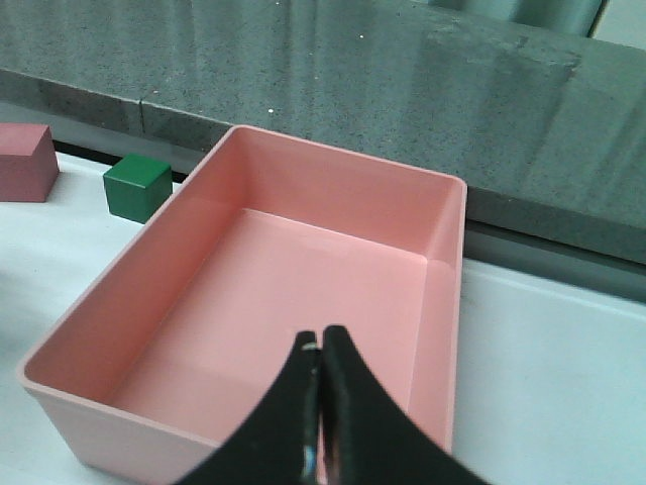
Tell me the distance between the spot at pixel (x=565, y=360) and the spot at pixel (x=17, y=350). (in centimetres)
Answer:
47.0 cm
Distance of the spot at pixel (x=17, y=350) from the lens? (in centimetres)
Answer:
39.9 cm
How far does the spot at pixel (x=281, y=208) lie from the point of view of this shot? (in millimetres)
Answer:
548 mm
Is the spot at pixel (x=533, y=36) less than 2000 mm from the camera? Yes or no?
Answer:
Yes
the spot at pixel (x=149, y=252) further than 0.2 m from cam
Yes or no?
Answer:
Yes
